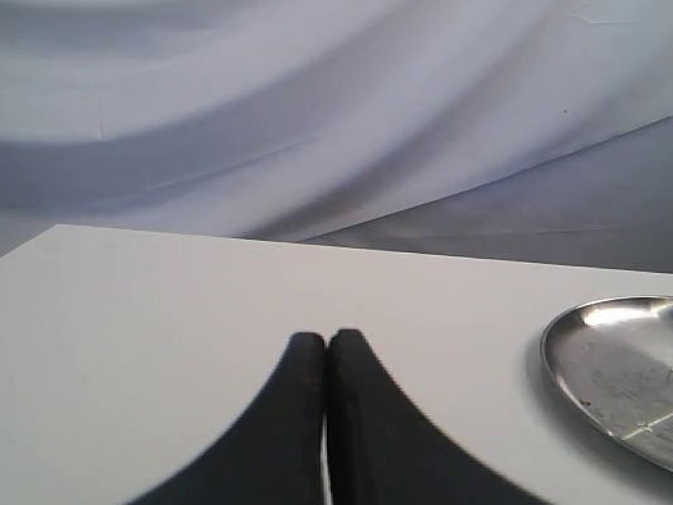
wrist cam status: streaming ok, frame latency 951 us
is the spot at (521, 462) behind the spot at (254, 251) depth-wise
no
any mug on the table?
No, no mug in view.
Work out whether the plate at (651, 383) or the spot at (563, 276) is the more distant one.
the spot at (563, 276)
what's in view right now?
A round shiny metal dish, a white tabletop, a pale cloth backdrop and the dark gripper fingers.
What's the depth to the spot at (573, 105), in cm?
98.7 centimetres
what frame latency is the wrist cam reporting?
951 us
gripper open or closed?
Closed, or very nearly.
